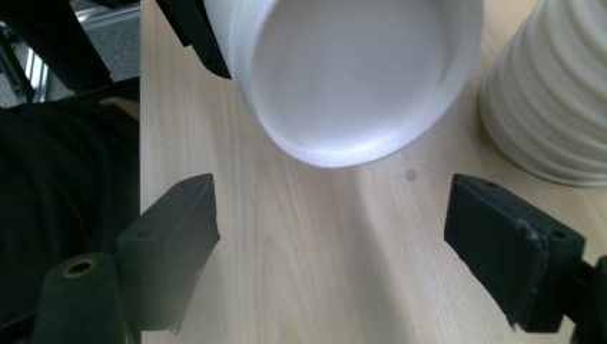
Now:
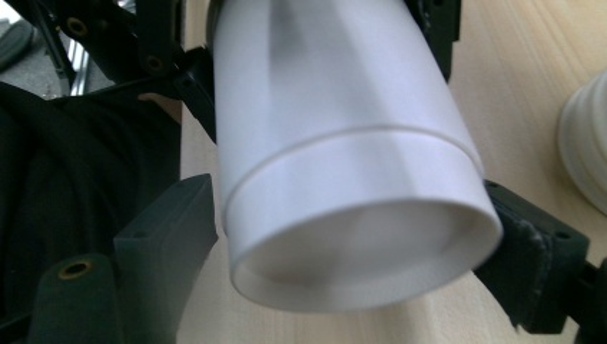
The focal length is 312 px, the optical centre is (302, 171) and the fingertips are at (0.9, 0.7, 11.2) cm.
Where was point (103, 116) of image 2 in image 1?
[62, 118]
